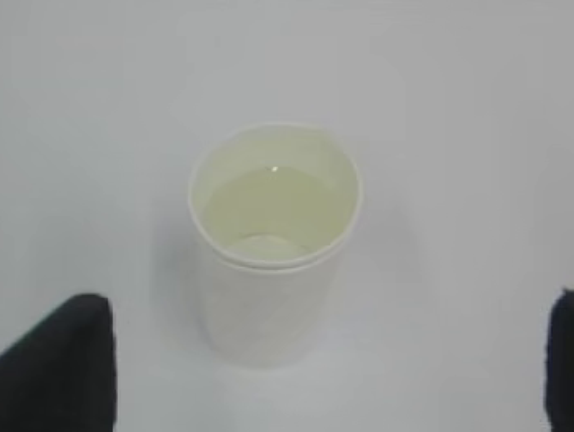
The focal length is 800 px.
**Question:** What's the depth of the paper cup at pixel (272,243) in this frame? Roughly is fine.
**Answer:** 0.37 m.

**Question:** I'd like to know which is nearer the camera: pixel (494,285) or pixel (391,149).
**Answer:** Pixel (494,285), by the look of it.

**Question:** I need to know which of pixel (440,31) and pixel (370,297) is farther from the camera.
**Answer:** The more distant is pixel (440,31).

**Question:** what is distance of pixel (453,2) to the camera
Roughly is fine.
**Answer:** It's about 0.58 m away.

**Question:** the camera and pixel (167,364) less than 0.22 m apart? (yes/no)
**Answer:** No

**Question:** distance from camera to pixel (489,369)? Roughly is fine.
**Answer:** Roughly 0.37 m from the viewpoint.

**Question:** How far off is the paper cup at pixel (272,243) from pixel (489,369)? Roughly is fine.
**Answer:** The distance is about 0.11 m.

